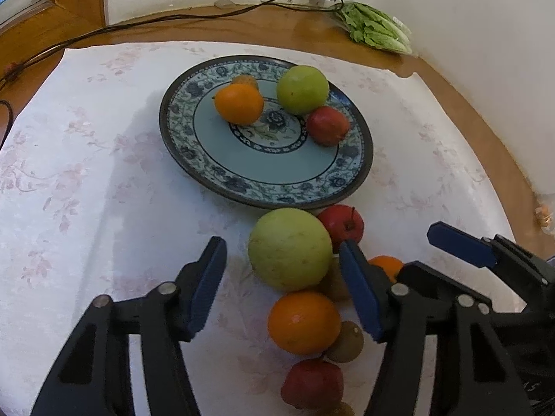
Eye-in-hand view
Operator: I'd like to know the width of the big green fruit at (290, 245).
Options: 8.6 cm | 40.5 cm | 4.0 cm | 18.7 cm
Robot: 4.0 cm
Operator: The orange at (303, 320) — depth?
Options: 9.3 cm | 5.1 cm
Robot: 9.3 cm
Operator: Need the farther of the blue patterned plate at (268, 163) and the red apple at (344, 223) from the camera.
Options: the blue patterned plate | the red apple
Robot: the blue patterned plate
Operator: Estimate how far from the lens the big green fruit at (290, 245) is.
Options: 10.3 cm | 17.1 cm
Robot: 10.3 cm
